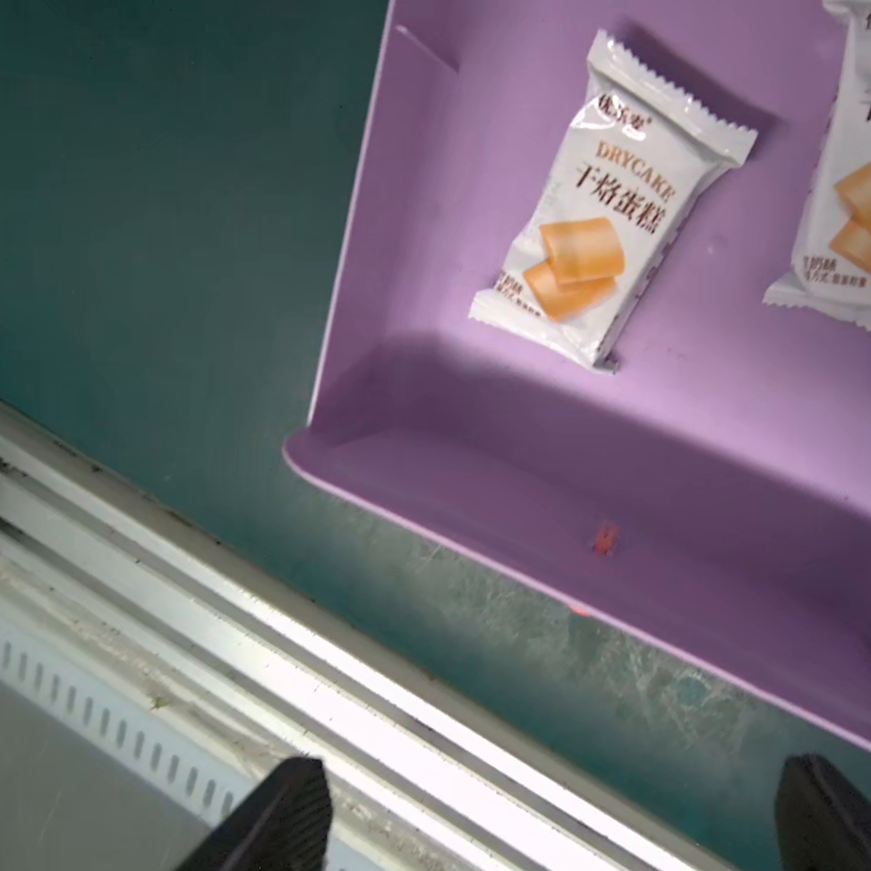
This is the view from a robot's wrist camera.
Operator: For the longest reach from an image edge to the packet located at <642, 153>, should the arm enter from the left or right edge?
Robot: left
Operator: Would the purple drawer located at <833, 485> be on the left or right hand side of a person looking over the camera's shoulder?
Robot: right
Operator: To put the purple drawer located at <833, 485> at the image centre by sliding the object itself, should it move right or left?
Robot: left
